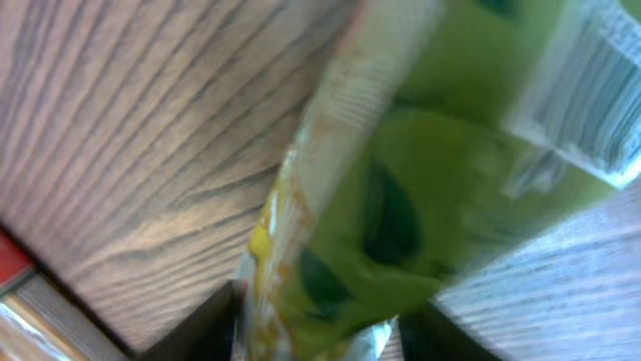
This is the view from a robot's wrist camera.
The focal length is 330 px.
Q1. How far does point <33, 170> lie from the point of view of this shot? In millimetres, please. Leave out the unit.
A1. 148

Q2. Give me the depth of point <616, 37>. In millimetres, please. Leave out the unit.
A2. 68

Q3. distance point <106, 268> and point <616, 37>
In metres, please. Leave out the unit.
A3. 0.212

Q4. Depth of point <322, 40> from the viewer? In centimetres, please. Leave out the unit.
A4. 9.0

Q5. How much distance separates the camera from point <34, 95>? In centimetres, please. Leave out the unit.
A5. 12.8

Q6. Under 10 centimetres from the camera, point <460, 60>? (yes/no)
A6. Yes

